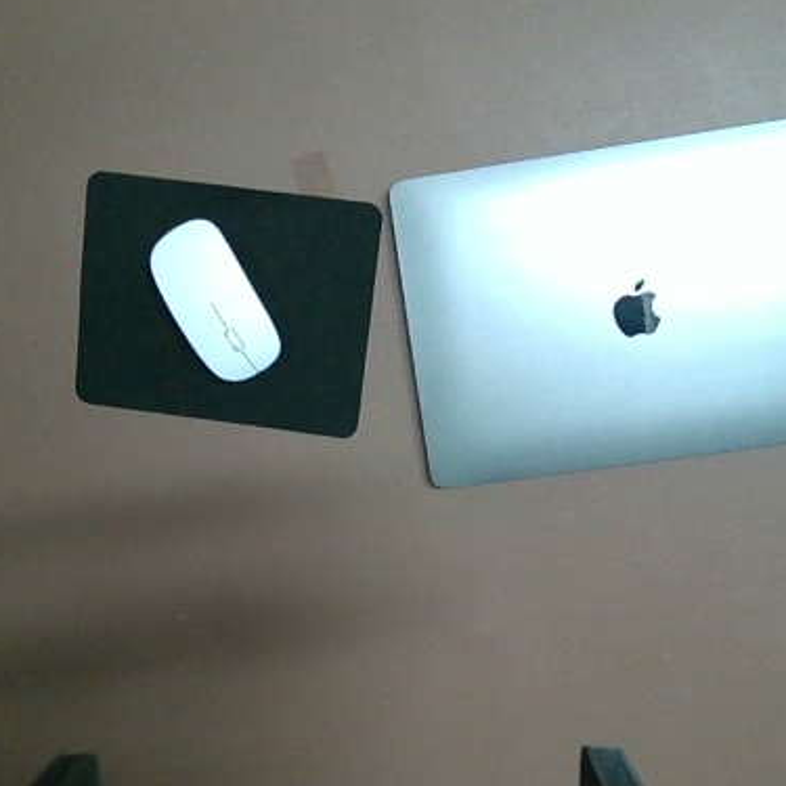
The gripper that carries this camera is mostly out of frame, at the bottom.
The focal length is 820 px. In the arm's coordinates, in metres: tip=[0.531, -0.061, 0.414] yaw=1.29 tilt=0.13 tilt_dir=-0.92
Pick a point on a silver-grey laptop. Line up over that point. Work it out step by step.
Silver-grey laptop: at (642, 298)
Going straight down, the gripper lands at: (428, 436)
Offset right in the picture ≈ 0.144 m
Offset up in the picture ≈ 0.093 m
Picture right, in the arm's axes = (cos(yaw), sin(yaw)) = (cos(1.29), sin(1.29)) = (0.277, 0.961)
Picture up, in the arm's axes = (-sin(yaw), cos(yaw)) = (-0.961, 0.277)
Move = offset right × picture right + offset up × picture up = 0.144 × (0.277, 0.961) + 0.093 × (-0.961, 0.277) = (-0.049, 0.164) m
Target = tip + move = (0.531, -0.061) + (-0.049, 0.164) = (0.482, 0.103) m
Distance to move = √((-0.049)² + 0.164²) = 0.171 m
Lined up before moving (within 0.02 m)? 0.171 ≥ 0.02, so no
